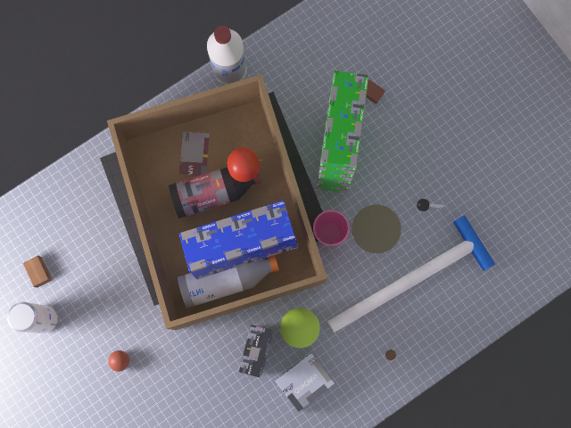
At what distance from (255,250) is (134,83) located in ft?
4.42

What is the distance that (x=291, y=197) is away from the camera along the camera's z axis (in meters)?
1.57

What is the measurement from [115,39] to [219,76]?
46.08 inches

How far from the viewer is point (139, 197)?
5.010ft

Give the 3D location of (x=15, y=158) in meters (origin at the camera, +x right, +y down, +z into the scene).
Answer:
(-0.864, -0.178, 2.559)

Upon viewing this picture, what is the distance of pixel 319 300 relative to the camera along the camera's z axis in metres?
1.54

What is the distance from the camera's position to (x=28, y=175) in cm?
255.0

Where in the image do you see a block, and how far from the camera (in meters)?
(37, 271), 1.530 meters

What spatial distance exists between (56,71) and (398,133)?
143.3 cm

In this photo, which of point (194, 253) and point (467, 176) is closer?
point (194, 253)

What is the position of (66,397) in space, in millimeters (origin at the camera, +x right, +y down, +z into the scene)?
(-415, 347, 1516)

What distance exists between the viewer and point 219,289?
148.8cm

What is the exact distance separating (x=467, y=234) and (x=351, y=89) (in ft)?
1.26

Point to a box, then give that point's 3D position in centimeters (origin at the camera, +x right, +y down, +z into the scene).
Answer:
(343, 131), at (9.8, -14.0, 135.8)

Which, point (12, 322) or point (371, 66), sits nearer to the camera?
point (12, 322)

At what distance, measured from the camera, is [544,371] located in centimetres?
244.0

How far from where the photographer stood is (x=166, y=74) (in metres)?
2.60

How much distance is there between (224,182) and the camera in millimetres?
1511

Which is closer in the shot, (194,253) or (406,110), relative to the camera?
(194,253)
